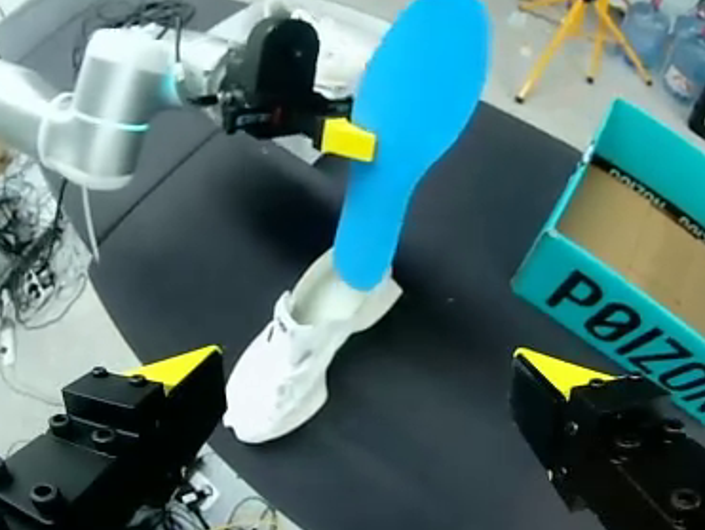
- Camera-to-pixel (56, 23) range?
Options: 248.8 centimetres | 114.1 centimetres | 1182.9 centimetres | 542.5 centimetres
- 114.1 centimetres
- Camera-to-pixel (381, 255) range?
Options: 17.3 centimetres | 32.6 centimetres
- 32.6 centimetres
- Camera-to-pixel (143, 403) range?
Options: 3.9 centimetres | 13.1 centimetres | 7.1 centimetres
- 7.1 centimetres
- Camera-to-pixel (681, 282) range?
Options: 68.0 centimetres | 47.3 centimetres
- 47.3 centimetres
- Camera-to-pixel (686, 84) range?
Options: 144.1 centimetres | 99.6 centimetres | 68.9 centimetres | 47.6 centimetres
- 144.1 centimetres
